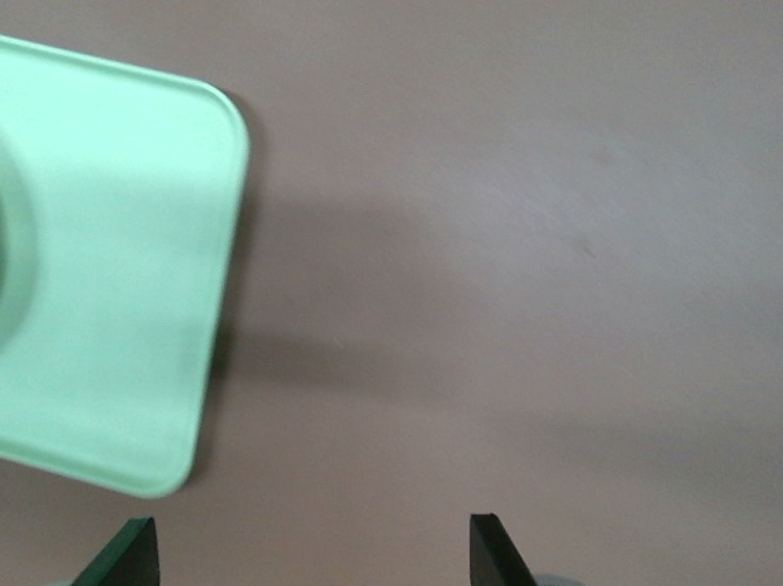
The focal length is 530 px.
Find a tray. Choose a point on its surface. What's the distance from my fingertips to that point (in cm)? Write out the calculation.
Where the fingertips would meet: at (314, 524), depth ≈ 16.4 cm
Tray: at (100, 275), depth ≈ 33.6 cm
Forward = object depth - fingertip depth = 33.6 - 16.4 = 17.2 cm
Right of the fingertips ≈ -14.7 cm
Down from the fingertips ≈ -9.6 cm
Straight-line distance = sqrt(forward^2 + right^2 + down^2) = sqrt(17.2^2 + (-14.7)^2 + (-9.6)^2) = 24.6 cm
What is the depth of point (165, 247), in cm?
32.7
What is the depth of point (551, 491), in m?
0.336
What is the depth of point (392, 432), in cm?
34.0
